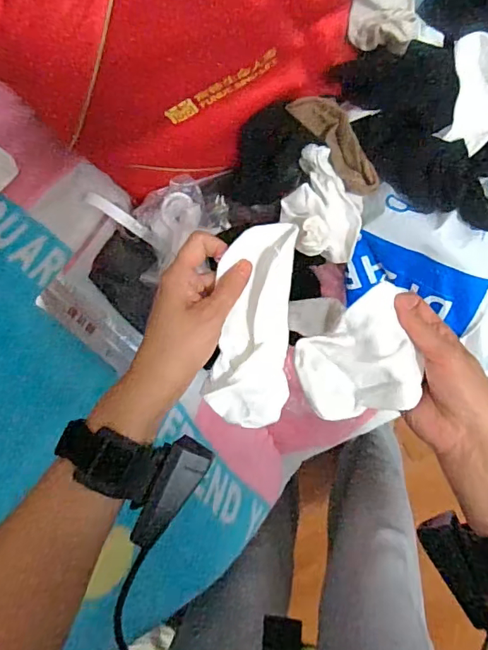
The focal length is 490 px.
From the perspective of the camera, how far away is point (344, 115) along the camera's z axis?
18.67 inches

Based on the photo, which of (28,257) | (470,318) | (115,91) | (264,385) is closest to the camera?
(264,385)

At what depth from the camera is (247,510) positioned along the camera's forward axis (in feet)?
1.937

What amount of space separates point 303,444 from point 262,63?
492 millimetres

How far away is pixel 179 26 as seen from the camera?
37.8 centimetres

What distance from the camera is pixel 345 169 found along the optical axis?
50.9 centimetres

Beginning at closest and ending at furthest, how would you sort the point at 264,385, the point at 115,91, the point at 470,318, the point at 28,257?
the point at 264,385 < the point at 115,91 < the point at 28,257 < the point at 470,318

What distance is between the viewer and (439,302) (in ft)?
1.786

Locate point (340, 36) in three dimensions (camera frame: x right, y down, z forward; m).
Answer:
(0.098, -0.291, 0.453)

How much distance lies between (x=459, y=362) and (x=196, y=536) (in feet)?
1.109

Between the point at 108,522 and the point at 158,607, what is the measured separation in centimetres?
22.0

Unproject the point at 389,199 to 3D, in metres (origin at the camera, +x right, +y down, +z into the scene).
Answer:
(0.164, -0.141, 0.527)

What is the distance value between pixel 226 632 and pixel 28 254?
49.0 centimetres

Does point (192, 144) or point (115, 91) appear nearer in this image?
point (115, 91)

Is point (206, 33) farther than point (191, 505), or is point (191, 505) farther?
point (191, 505)

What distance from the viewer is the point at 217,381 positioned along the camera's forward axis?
37.2 centimetres

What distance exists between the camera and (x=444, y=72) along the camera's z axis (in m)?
0.443

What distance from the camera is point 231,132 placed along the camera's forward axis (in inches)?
20.08

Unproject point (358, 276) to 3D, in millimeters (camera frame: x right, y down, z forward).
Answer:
(140, -61, 583)

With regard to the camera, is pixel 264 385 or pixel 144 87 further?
pixel 144 87

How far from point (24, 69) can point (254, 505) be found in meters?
0.507

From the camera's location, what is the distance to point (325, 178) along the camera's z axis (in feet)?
1.739

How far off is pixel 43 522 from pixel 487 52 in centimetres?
53.9
